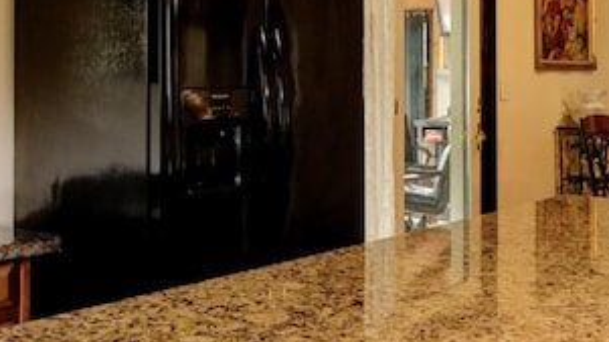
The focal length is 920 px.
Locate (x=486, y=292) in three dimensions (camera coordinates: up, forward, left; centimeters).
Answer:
(-17, 128, -25)

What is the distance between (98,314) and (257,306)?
0.67 feet

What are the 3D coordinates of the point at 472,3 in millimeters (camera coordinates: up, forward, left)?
(935, 5131, -938)

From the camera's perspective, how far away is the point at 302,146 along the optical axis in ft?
9.94

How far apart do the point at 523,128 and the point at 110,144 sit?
138 inches

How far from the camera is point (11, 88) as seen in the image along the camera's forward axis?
119 inches

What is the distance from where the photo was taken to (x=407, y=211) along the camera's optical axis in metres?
4.97

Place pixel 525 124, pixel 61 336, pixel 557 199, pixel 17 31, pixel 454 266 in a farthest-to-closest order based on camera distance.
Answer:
pixel 525 124 > pixel 17 31 > pixel 557 199 > pixel 454 266 > pixel 61 336

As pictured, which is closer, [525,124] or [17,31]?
[17,31]

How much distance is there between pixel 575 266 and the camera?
146 centimetres

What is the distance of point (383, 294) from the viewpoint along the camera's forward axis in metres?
1.27

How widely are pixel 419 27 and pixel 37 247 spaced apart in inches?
115

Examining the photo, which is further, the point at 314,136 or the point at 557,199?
the point at 314,136

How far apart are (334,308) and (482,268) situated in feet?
1.18

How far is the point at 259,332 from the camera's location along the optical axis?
1.08 meters

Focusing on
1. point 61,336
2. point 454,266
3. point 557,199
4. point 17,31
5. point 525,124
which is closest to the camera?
point 61,336

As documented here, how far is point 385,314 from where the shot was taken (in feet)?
3.80

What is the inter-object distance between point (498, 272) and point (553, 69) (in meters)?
4.71

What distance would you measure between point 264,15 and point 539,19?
326cm

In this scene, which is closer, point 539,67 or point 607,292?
point 607,292

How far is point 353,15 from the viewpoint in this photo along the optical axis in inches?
126

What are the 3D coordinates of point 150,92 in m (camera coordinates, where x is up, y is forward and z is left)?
(0.22, 2.59, 0.43)

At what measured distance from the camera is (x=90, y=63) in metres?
2.75
